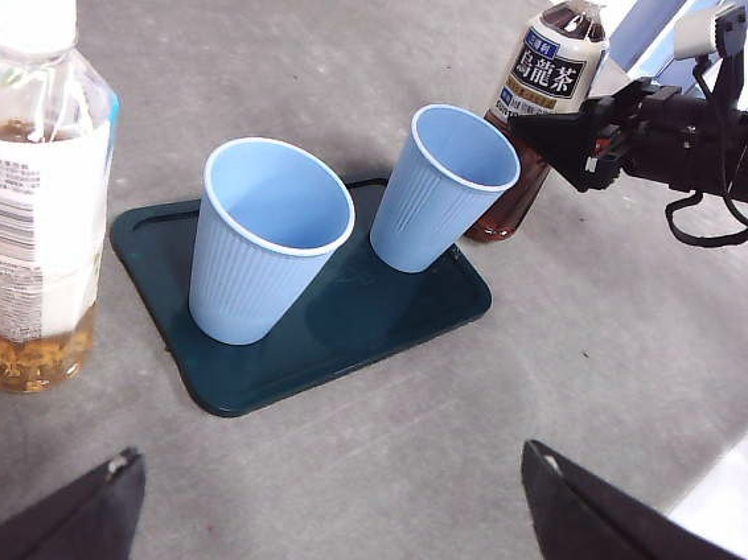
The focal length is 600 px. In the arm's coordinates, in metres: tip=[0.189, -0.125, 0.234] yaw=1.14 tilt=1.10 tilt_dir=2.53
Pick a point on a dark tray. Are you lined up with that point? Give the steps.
Dark tray: at (365, 311)
Going straight down, the gripper lands: below the image
Gap right in the image ≈ 0.089 m
Gap up in the image ≈ 0.230 m
Image right, in the arm's axes = (cos(yaw), sin(yaw)) = (cos(1.14), sin(1.14)) = (0.418, 0.909)
Image up, in the arm's axes = (-sin(yaw), cos(yaw)) = (-0.909, 0.418)
Move = gap right * image right + gap up * image up = 0.089 * (0.418, 0.909) + 0.230 * (-0.909, 0.418) = (-0.172, 0.177) m
Goal = tip + move = (0.189, -0.125) + (-0.172, 0.177) = (0.017, 0.052) m
Distance to move = sqrt((-0.172)^2 + 0.177^2) = 0.247 m
Lined up (within 0.02 m)? 0.247 >= 0.02, so no
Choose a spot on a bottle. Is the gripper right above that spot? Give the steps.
Bottle: at (17, 111)
Going straight down, the gripper lands: below the image
Gap right in the image ≈ -0.101 m
Gap up in the image ≈ 0.122 m
Image right, in the arm's axes = (cos(yaw), sin(yaw)) = (cos(1.14), sin(1.14)) = (0.418, 0.909)
Image up, in the arm's axes = (-sin(yaw), cos(yaw)) = (-0.909, 0.418)
Move = gap right * image right + gap up * image up = -0.101 * (0.418, 0.909) + 0.122 * (-0.909, 0.418) = (-0.153, -0.041) m
Goal = tip + move = (0.189, -0.125) + (-0.153, -0.041) = (0.036, -0.166) m
Distance to move = sqrt((-0.153)^2 + (-0.041)^2) = 0.158 m
Lined up (within 0.02 m)? 0.158 >= 0.02, so no
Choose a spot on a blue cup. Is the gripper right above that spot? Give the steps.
Blue cup: at (276, 211)
Going straight down, the gripper lands: below the image
Gap right in the image ≈ 0.005 m
Gap up in the image ≈ 0.229 m
Image right, in the arm's axes = (cos(yaw), sin(yaw)) = (cos(1.14), sin(1.14)) = (0.418, 0.909)
Image up, in the arm's axes = (-sin(yaw), cos(yaw)) = (-0.909, 0.418)
Move = gap right * image right + gap up * image up = 0.005 * (0.418, 0.909) + 0.229 * (-0.909, 0.418) = (-0.206, 0.100) m
Goal = tip + move = (0.189, -0.125) + (-0.206, 0.100) = (-0.017, -0.025) m
Distance to move = sqrt((-0.206)^2 + 0.100^2) = 0.229 m
Lined up (within 0.02 m)? 0.229 >= 0.02, so no
